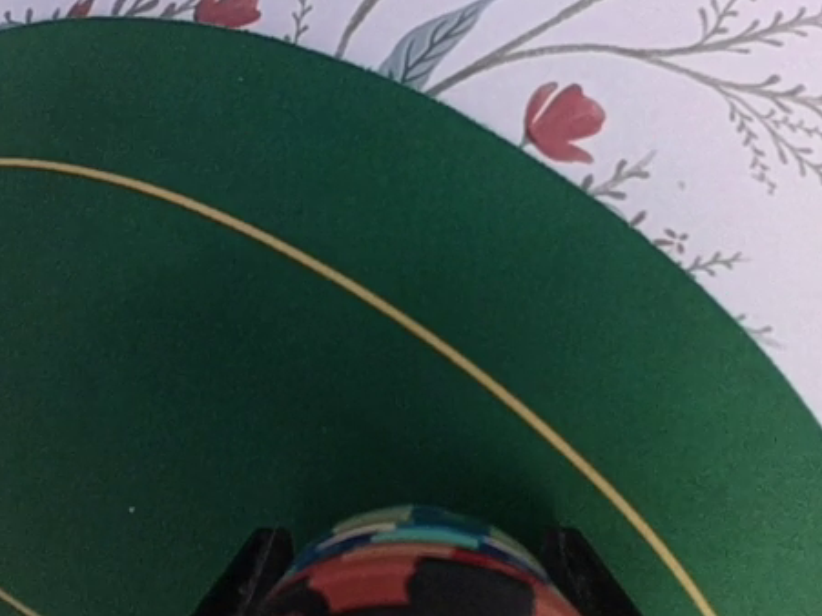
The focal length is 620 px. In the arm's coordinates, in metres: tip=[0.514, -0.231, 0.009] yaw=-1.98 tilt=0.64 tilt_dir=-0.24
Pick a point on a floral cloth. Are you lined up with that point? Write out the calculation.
Floral cloth: at (733, 19)
Spot straight below the gripper: (416, 557)
Error right in the image: about 0.064 m
Error up in the image: about 0.099 m
Image right, in the arm's axes = (cos(yaw), sin(yaw)) = (cos(-1.98), sin(-1.98)) = (-0.398, -0.917)
Image up, in the arm's axes = (-sin(yaw), cos(yaw)) = (0.917, -0.398)
Move = error right * image right + error up * image up = 0.064 * (-0.398, -0.917) + 0.099 * (0.917, -0.398) = (0.065, -0.098) m
Goal = tip + move = (0.514, -0.231) + (0.065, -0.098) = (0.579, -0.329) m
Length of the move = sqrt(0.065^2 + (-0.098)^2) = 0.118 m
Lined up (within 0.02 m)? 0.118 >= 0.02, so no
